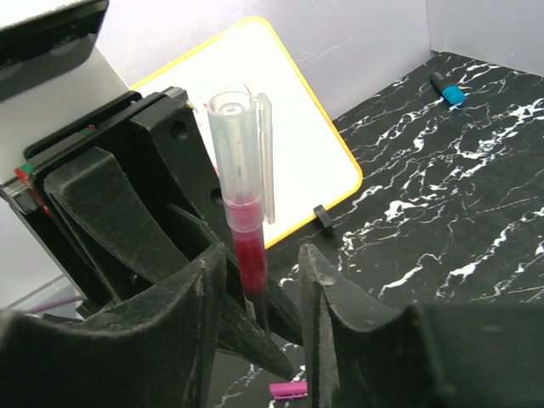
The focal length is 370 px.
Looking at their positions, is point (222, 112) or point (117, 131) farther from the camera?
point (117, 131)

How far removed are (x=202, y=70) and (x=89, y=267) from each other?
1.289 ft

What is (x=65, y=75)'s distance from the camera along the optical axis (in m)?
0.130

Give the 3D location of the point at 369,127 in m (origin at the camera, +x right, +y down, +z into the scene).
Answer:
(0.172, -0.136, 0.649)

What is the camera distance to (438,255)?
1.411 feet

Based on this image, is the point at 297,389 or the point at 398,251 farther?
the point at 398,251

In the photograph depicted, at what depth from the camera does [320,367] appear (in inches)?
4.13

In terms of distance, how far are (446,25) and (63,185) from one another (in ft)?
2.580

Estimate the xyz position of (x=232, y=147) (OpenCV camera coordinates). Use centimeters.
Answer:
(-1.0, -1.4, 9.0)

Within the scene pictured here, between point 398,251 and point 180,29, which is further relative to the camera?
point 180,29

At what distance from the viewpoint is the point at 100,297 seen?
0.546 ft

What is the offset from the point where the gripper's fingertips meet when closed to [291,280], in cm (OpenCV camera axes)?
(3.0, 8.0, 33.1)

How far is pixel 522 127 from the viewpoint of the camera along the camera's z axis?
0.523 meters

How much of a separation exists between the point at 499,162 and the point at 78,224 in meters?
0.528

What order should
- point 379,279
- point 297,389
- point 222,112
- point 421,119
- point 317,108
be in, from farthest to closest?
point 421,119
point 317,108
point 379,279
point 297,389
point 222,112

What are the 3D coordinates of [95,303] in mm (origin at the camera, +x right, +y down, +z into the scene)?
(-80, 45, 167)

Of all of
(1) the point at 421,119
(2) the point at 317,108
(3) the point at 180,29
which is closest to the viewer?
(2) the point at 317,108

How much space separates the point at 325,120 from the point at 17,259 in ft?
1.789

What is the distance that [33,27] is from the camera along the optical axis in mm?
92

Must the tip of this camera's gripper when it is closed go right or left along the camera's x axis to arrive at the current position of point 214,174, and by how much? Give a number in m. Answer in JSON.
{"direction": "left", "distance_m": 0.019}

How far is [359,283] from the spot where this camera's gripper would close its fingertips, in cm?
32.1

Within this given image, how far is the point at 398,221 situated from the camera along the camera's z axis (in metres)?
0.485

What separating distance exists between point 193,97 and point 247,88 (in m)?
0.073

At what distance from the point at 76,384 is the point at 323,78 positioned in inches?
27.59

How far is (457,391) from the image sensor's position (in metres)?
0.034

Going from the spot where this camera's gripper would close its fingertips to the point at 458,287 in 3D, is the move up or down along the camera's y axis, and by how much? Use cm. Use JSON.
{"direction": "down", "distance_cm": 7.2}

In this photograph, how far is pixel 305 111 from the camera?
498 mm
